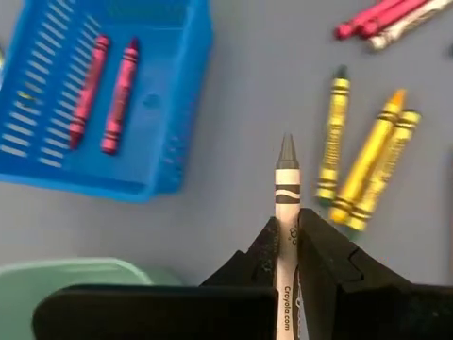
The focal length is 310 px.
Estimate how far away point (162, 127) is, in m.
0.148
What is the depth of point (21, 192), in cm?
22.0
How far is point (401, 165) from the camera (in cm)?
18.1
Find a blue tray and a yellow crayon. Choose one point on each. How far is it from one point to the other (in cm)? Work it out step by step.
Blue tray: pixel (24, 155), depth ≈ 18.8 cm
Yellow crayon: pixel (363, 209), depth ≈ 17.1 cm
Offset in the image plane ≈ 20.6 cm
Depth offset = 18.8 - 17.1 = 1.7 cm
Distance = sqrt(offset in the image plane^2 + depth offset^2) = sqrt(20.6^2 + 1.7^2) = 20.7 cm
